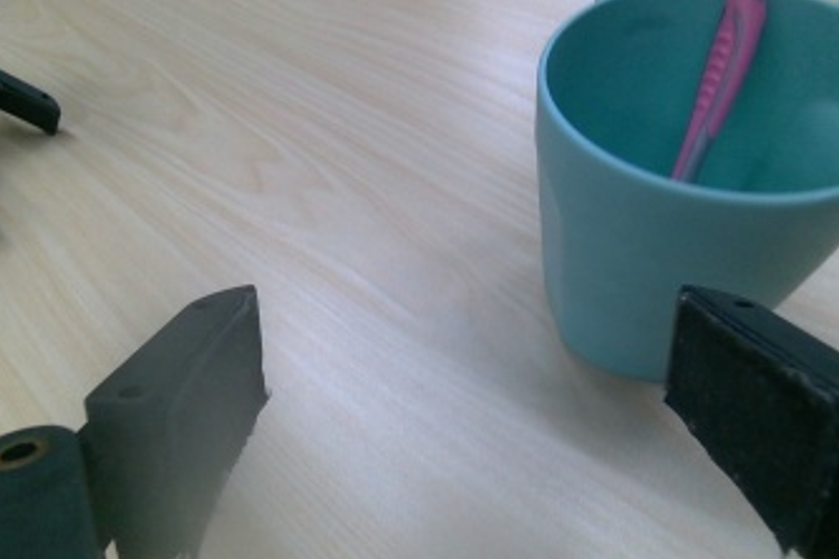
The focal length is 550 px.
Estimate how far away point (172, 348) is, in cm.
7.4
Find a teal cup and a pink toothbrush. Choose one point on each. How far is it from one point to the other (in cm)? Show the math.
Teal cup: at (835, 117), depth: about 14.9 cm
Pink toothbrush: at (734, 44), depth: about 15.1 cm
Gap in the image plane: about 3.4 cm
Depth gap = 15.1 - 14.9 = 0.2 cm
Distance = sqrt(gap in the image plane^2 + depth gap^2) = sqrt(3.4^2 + 0.2^2) = 3.4 cm
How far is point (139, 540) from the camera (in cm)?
6.7
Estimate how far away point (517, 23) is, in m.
0.335
